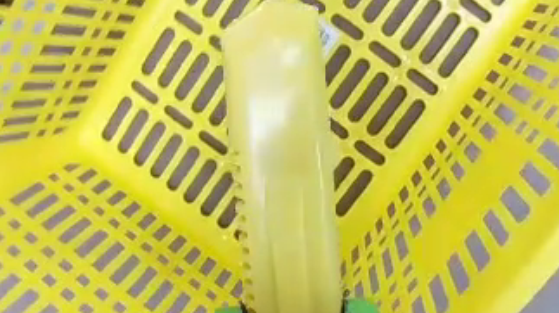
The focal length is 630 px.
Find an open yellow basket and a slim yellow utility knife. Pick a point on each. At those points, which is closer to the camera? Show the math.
Open yellow basket: pixel (51, 255), depth ≈ 32.1 cm
Slim yellow utility knife: pixel (288, 255), depth ≈ 13.4 cm
Depths: 13.4 < 32.1
Closer to the camera: slim yellow utility knife
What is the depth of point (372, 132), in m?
0.377
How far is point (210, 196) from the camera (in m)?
0.404
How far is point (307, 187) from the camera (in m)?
0.131
